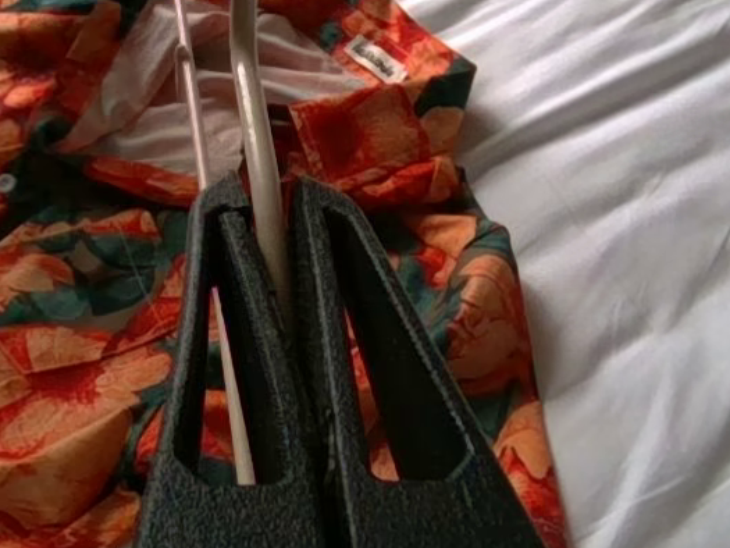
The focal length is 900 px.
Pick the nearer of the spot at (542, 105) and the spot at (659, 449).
the spot at (659, 449)
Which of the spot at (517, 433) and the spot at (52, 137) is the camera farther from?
the spot at (52, 137)
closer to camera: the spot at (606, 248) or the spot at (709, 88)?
the spot at (606, 248)
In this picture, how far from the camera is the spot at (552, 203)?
20.1 inches
